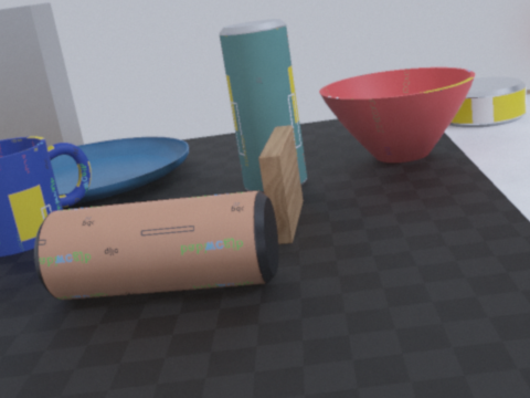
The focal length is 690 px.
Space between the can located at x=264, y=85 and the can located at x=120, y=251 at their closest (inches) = 5.0 in
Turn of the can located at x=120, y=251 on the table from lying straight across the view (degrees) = 8°
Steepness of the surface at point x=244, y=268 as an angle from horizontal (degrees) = 73°
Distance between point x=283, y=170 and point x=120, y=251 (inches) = 4.6 in
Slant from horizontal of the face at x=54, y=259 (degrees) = 73°
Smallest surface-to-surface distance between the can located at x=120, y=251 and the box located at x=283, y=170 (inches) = 1.0 in
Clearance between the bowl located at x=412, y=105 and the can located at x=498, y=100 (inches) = 1.6 in
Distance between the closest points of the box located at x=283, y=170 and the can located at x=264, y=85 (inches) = 0.9 in
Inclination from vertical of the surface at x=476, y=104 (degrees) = 0°
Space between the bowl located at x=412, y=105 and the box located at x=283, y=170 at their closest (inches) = 2.6 in
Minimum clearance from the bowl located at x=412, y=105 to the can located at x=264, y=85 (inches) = 1.1 in
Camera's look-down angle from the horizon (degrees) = 18°
